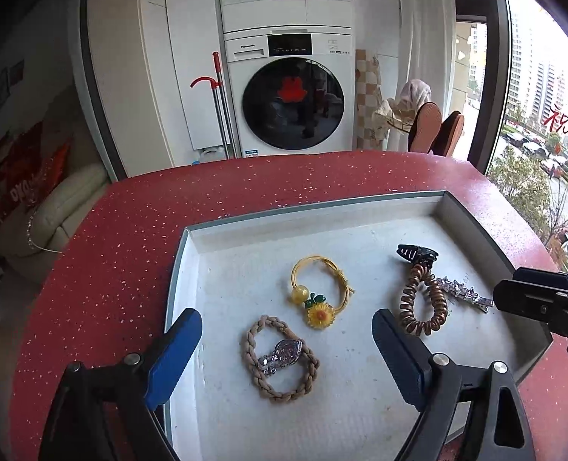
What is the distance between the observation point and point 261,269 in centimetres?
20.3

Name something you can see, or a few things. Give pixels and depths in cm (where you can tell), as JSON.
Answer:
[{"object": "brown coil hair tie", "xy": [420, 309]}, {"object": "beige braided hair tie", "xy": [257, 377]}, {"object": "washing machine", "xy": [292, 98], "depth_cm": 100.0}, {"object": "silver heart clip", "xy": [280, 355], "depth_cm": 14.0}, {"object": "grey tray", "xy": [193, 230], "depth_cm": 20.4}, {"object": "yellow sunflower hair tie", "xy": [320, 291]}]

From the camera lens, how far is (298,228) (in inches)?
8.80

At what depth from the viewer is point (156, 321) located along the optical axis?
0.172 metres

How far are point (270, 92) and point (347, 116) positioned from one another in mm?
404

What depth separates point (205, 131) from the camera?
111.5cm

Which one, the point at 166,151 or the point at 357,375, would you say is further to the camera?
the point at 166,151

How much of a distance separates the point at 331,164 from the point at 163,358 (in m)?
0.343

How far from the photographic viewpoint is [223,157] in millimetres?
1246

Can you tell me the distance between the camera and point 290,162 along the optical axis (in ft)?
1.196

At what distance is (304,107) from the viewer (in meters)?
1.031

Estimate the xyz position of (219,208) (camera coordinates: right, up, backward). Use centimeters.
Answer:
(-8.1, 2.8, -28.4)

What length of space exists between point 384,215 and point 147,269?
0.260 metres

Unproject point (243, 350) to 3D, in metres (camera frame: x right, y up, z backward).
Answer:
(-0.030, -0.085, -0.149)

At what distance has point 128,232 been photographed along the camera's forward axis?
26.8 cm

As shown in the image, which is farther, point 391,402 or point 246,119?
point 246,119

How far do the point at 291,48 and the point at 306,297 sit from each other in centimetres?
110.9

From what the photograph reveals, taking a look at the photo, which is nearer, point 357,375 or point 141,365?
point 141,365
